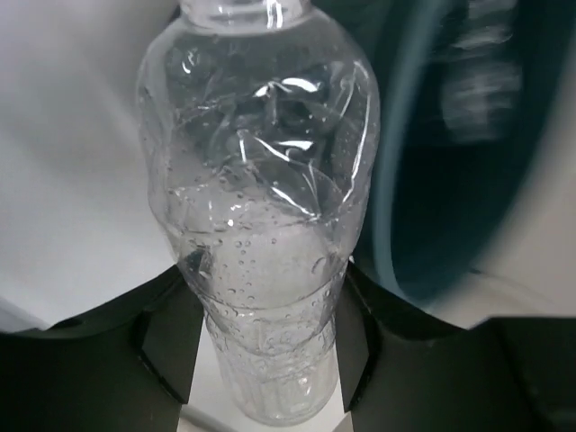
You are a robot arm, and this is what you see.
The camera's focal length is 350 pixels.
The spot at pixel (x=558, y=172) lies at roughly 64.0 cm from the camera.
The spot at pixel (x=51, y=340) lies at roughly 4.9 cm from the camera.
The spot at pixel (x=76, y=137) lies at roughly 27.8 cm from the camera.
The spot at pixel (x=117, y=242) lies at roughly 33.5 cm from the camera.
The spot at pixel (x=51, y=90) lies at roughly 25.5 cm from the camera.
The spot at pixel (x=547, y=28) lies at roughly 22.7 cm from the camera.
